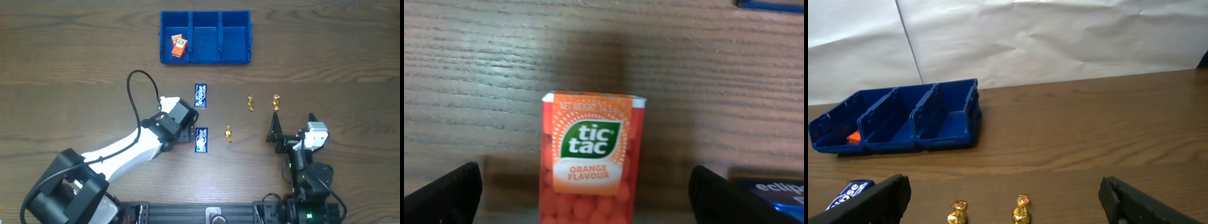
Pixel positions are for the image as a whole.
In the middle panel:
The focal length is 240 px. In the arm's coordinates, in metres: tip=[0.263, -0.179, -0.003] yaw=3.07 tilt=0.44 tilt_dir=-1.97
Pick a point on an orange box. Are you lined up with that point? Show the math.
Orange box: at (589, 157)
Going straight down, the gripper lands at: (581, 180)
Offset right in the image ≈ 0.001 m
Offset up in the image ≈ 0.015 m
Image right, in the arm's axes = (cos(yaw), sin(yaw)) = (cos(3.07), sin(3.07)) = (-0.997, 0.072)
Image up, in the arm's axes = (-sin(yaw), cos(yaw)) = (-0.072, -0.997)
Move = offset right × image right + offset up × image up = 0.001 × (-0.997, 0.072) + 0.015 × (-0.072, -0.997) = (-0.002, -0.015) m
New position = tip + move = (0.263, -0.179) + (-0.002, -0.015) = (0.261, -0.194) m
Distance to move = √((-0.002)² + (-0.015)²) = 0.015 m
Lined up (within 0.02 m)? 0.015 < 0.02, so yes
